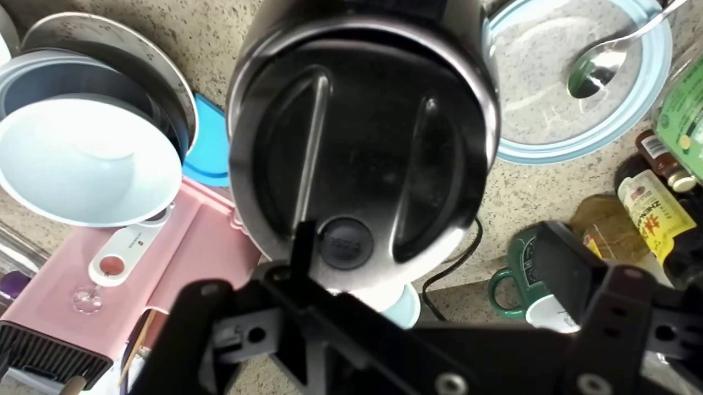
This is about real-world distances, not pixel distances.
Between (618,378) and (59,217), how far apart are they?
45.7 cm

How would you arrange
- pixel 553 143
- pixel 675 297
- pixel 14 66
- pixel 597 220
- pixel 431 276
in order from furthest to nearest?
pixel 431 276
pixel 597 220
pixel 553 143
pixel 14 66
pixel 675 297

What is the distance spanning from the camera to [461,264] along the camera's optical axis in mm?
582

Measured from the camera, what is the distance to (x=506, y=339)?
93mm

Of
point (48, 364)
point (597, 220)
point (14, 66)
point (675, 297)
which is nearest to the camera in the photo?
point (675, 297)

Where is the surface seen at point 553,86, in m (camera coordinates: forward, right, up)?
(0.399, 0.197, 0.111)

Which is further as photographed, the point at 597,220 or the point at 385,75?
the point at 597,220

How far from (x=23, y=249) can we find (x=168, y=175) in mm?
410

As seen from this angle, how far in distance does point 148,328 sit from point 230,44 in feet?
1.064

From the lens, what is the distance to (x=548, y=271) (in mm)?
151

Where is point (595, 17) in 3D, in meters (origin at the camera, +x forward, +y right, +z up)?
(0.354, 0.211, 0.159)

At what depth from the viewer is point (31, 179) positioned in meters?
0.371

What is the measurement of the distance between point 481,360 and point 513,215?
1.533 ft

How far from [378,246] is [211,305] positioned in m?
0.080

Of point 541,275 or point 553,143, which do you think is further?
point 553,143

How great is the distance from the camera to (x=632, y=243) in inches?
17.18

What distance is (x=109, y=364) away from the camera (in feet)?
1.193

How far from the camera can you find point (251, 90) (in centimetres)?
15.6

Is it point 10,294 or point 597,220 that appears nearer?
point 597,220

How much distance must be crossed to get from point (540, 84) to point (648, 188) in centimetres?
15.4

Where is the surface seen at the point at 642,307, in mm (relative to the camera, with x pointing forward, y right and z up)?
(95, 68, -26)

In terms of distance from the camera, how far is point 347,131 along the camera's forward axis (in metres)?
0.156

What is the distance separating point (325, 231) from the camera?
0.166 metres
